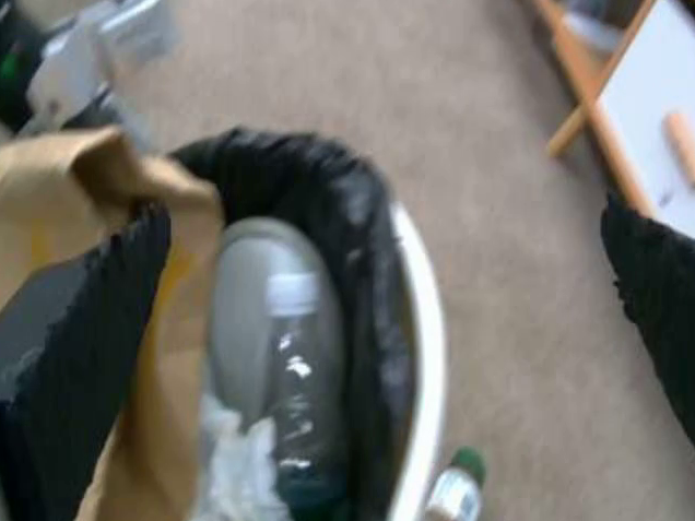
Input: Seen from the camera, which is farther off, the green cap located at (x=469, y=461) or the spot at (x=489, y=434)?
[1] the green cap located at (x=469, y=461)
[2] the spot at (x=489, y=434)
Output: [2] the spot at (x=489, y=434)
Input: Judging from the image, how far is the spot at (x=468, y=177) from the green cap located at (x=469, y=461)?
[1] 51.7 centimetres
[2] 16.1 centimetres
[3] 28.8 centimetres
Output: [1] 51.7 centimetres
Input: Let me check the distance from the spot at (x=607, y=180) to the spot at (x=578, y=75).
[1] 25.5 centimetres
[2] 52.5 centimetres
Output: [1] 25.5 centimetres
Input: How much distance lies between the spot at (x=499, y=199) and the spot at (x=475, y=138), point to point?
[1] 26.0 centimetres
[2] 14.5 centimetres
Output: [2] 14.5 centimetres
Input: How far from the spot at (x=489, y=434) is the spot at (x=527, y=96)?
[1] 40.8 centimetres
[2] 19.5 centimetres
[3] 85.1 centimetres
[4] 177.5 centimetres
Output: [3] 85.1 centimetres
